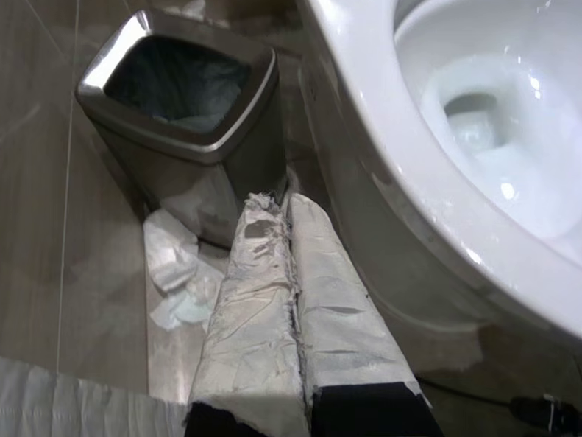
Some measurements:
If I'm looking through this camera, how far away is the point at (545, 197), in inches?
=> 20.6 inches
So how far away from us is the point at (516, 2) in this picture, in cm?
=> 53.5 centimetres
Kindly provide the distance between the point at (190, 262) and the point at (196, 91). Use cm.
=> 25.6 centimetres
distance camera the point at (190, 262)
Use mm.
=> 729 millimetres
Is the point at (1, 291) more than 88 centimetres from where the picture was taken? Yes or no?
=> no
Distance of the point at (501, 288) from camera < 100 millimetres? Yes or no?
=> no
